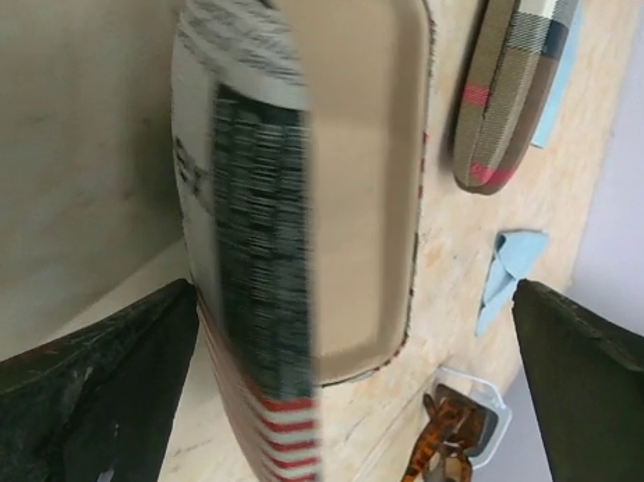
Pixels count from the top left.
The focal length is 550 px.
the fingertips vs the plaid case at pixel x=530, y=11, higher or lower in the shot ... lower
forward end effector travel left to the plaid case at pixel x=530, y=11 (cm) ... 15
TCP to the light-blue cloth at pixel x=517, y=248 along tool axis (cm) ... 21
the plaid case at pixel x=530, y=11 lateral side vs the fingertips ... right
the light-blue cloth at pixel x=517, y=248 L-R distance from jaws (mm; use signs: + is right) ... 133
